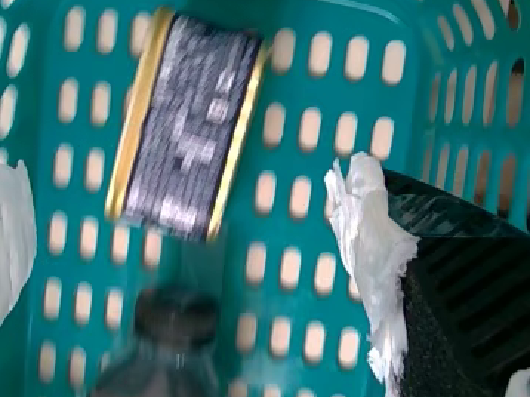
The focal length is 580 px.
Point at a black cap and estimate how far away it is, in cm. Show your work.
Pixel: (173, 316)
Opposite edges: (134, 310), (216, 324)
Size in the image = sqrt((216 - 134)**2 + (324 - 310)**2) = 83 px
Physical size ~ 3.8 cm
Depth = focal length * physical size / size in the image = 580 * 3.8 / 83 = 26.6 cm
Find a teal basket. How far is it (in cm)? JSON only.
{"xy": [480, 27], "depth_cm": 21.4}
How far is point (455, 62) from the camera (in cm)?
24.1
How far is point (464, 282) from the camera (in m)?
0.090
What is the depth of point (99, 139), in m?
0.304
